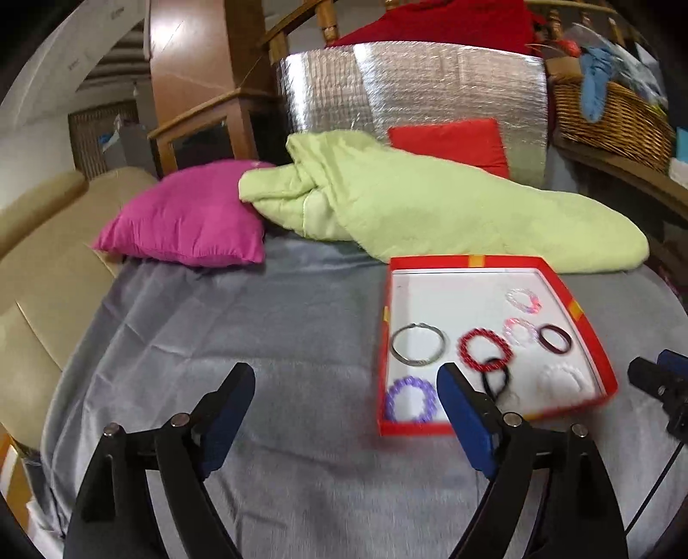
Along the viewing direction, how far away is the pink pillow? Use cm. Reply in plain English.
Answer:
It's about 43.3 cm away.
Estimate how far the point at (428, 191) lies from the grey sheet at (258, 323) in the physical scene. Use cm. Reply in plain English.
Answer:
The distance is about 32.8 cm.
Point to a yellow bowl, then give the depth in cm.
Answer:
There isn't a yellow bowl in this view.
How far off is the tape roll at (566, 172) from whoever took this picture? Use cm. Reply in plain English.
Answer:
There isn't a tape roll in this view.
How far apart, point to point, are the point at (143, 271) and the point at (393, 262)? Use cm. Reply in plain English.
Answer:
My estimate is 52.6 cm.
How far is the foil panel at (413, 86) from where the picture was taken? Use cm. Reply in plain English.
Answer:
I'd say 68.5 cm.
